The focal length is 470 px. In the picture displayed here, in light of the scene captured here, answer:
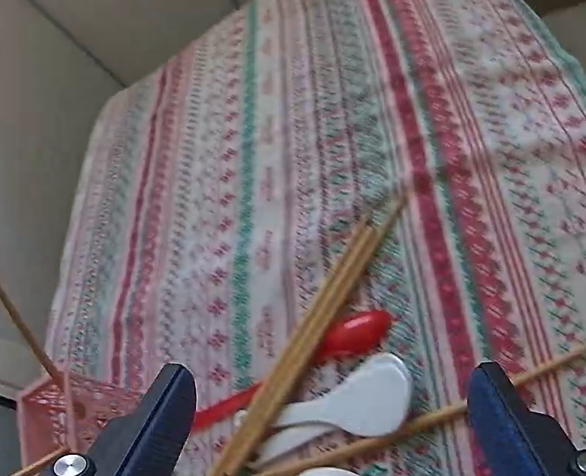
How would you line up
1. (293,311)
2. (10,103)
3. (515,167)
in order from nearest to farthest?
(515,167), (293,311), (10,103)

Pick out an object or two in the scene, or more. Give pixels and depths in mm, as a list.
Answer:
- red spoon [356, 334]: 302 mm
- striped cloth [424, 118]: 367 mm
- white rice paddle [371, 406]: 272 mm

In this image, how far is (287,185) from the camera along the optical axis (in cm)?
41.2

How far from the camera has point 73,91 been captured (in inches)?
40.00

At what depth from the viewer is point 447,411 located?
0.828 feet

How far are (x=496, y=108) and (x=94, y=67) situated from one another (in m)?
1.108

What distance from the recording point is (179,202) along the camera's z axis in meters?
0.482

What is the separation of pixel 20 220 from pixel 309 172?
2.105ft

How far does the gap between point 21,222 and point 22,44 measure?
0.450 m

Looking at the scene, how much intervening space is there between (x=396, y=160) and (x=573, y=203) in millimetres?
145

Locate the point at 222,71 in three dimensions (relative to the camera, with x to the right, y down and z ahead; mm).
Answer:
(-91, -210, 559)

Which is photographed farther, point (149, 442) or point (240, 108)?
point (240, 108)

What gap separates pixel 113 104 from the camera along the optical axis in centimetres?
69.3

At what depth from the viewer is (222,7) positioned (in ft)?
3.472

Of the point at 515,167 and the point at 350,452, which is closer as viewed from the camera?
the point at 350,452

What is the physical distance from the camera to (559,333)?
239mm

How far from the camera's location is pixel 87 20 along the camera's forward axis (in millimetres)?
1021

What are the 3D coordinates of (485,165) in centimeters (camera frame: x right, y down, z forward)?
(13.7, -5.3, 31.0)
